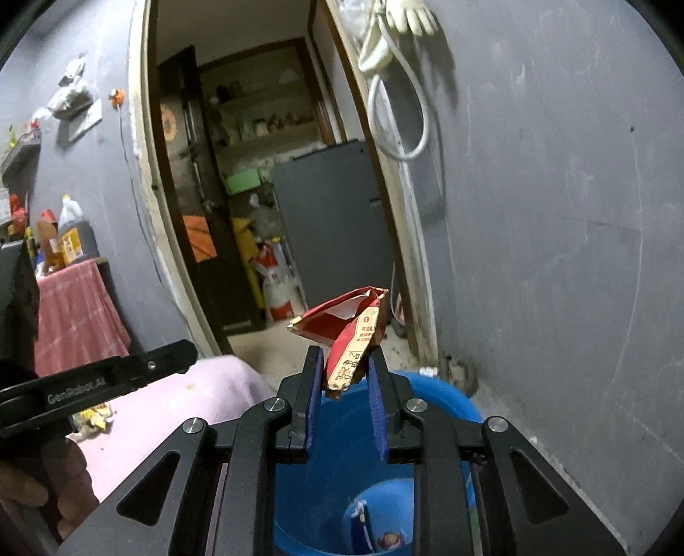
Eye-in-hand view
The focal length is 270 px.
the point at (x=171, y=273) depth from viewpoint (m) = 0.677
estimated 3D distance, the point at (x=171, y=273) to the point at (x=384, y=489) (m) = 0.773
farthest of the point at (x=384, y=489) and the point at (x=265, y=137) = point at (x=265, y=137)
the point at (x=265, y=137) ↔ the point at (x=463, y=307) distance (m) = 1.759
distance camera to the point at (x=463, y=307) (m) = 0.797
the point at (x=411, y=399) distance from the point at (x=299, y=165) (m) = 1.062
